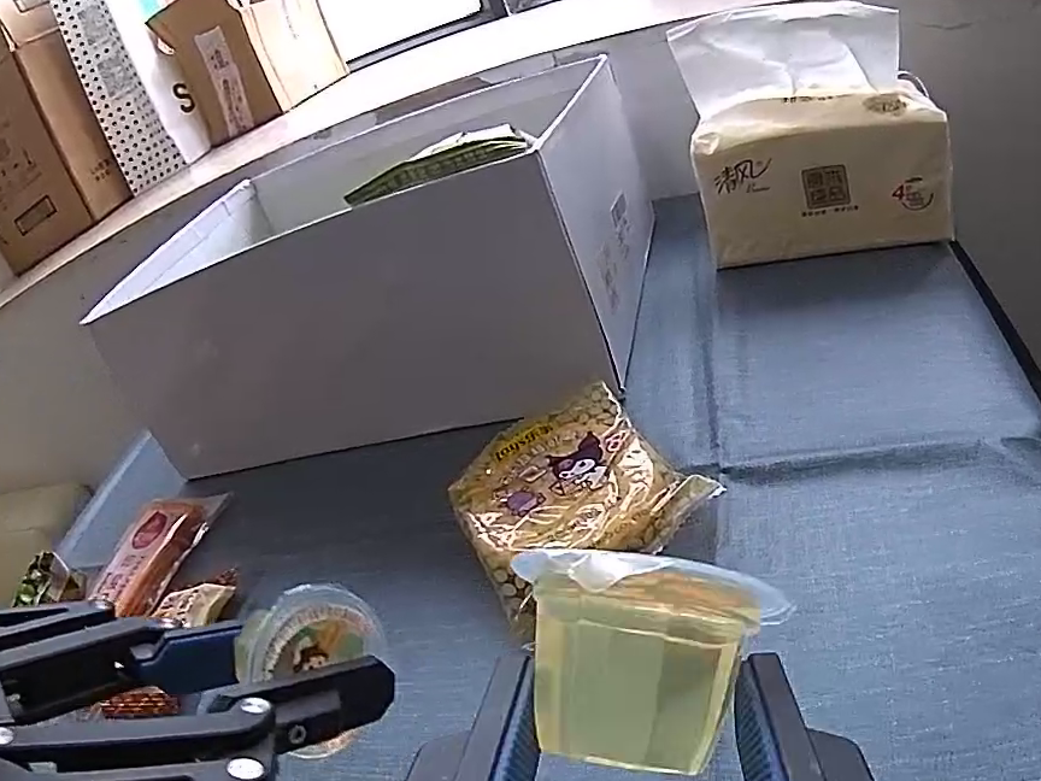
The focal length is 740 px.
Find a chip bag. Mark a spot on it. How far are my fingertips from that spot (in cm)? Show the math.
Where the fingertips would meet: pixel (636, 692), depth ≈ 12.9 cm
Chip bag: pixel (574, 476), depth ≈ 27.1 cm
Forward = object depth - fingertip depth = 27.1 - 12.9 = 14.2 cm
Right of the fingertips ≈ -2.2 cm
Down from the fingertips ≈ -4.1 cm
Distance = √(forward² + right² + down²) = √(14.2² + (-2.2)² + (-4.1)²) = 14.9 cm
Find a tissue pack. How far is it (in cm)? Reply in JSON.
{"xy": [815, 151], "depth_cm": 34.1}
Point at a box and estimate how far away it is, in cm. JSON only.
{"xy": [253, 58], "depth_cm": 71.2}
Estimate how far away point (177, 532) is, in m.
0.338
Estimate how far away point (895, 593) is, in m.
0.219
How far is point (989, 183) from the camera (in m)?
0.455
